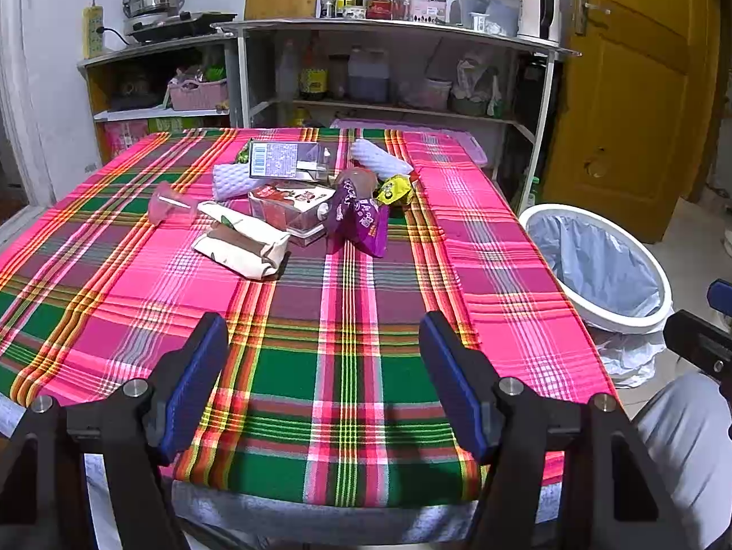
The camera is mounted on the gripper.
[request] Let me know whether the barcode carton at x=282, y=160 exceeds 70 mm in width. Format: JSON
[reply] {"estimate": false}
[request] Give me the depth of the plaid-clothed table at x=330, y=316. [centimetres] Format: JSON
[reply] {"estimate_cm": 23.8}
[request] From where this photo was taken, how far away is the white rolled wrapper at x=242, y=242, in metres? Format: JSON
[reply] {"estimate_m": 0.280}
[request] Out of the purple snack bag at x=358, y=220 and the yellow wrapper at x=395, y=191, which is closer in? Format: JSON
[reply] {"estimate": "purple snack bag"}
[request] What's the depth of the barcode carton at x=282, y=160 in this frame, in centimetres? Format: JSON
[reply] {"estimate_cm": 32.9}
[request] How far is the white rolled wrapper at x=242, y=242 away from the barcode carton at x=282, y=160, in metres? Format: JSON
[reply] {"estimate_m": 0.094}
